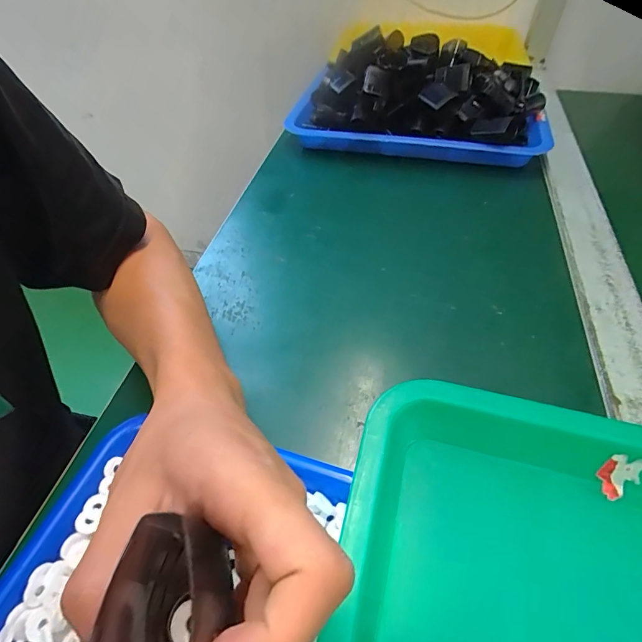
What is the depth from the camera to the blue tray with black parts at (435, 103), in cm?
53.8
